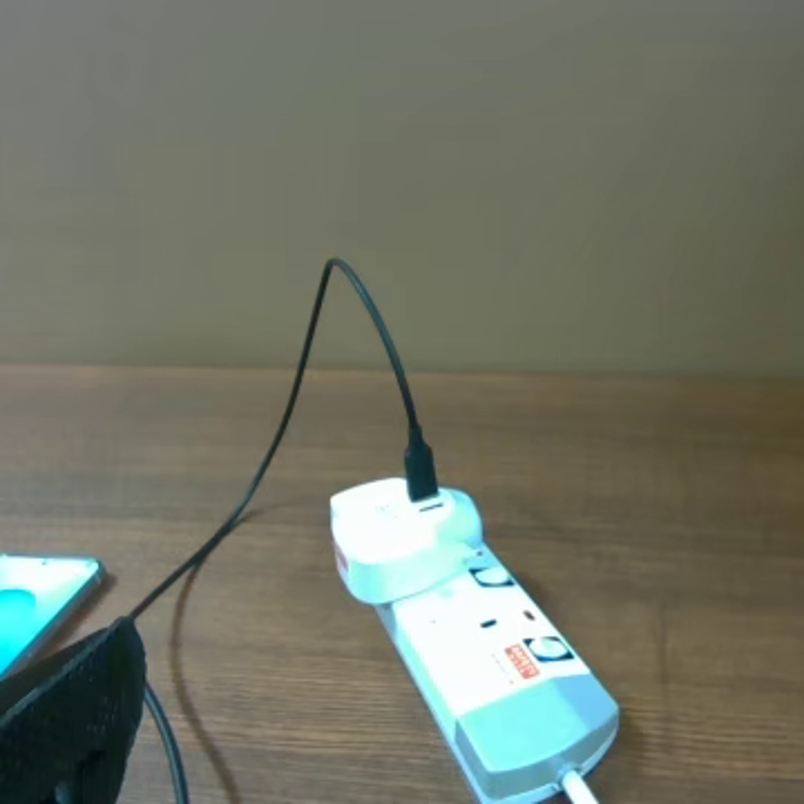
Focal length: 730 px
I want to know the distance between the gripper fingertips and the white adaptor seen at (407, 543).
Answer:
The Euclidean distance from the gripper fingertips to the white adaptor seen at (407, 543) is 24.3 centimeters.
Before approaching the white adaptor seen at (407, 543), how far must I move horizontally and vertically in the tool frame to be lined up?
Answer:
The sideways and vertical offset from the gripper's axis to the white adaptor seen at (407, 543) is 4.1 centimeters left and 12.7 centimeters down.
